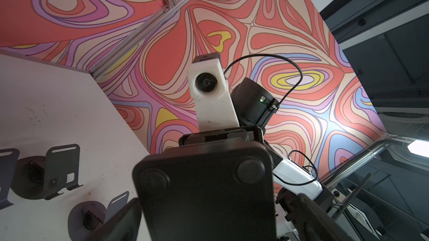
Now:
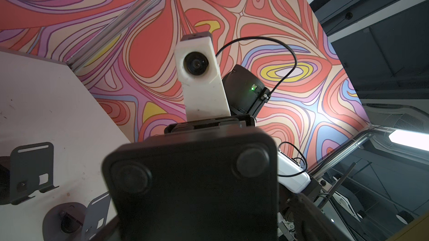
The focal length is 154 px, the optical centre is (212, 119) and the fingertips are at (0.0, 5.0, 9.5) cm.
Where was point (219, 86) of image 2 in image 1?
[228, 100]
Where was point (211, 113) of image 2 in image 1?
[220, 124]
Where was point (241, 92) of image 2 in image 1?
[250, 103]
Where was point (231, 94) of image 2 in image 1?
[241, 105]
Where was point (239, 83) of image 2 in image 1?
[248, 95]
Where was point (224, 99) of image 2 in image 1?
[233, 111]
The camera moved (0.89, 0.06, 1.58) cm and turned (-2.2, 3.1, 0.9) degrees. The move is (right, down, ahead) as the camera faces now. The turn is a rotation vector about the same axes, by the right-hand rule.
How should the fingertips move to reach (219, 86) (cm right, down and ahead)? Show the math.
Same point in image 1: (228, 100)
Lens distortion: small
With the camera's turn undone = (228, 100) rotated by (2.2, -3.1, -0.9) degrees = (219, 94)
Disparity in y = 94 - 86 = 8 px, too small to triangulate
Depth by eye: about 15.6 cm
Right of the camera: about 0.8 cm
Down from the camera: about -3.1 cm
Offset = (right, down, depth) - fingertips = (0.8, -3.1, 15.6) - (0.0, 5.0, 9.5) = (0.8, -8.1, 6.1) cm
Between the fingers? no
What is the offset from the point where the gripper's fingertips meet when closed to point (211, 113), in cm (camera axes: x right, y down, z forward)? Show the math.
Same point in image 1: (220, 124)
Lens distortion: small
With the camera's turn undone = (220, 124) rotated by (2.2, -3.1, -0.9) degrees = (212, 118)
Disparity in y = 118 - 113 = 5 px, too small to triangulate
Depth by eye: about 17.5 cm
Right of the camera = (x - centre x) * depth / focal length = (211 - 212) * 17.5 / 154 = -0.1 cm
Down from the camera = (y - centre y) * depth / focal length = (113 - 119) * 17.5 / 154 = -0.7 cm
Offset = (right, down, depth) - fingertips = (-0.1, -0.7, 17.5) - (0.0, 5.0, 9.5) = (-0.1, -5.7, 8.0) cm
Between the fingers? no
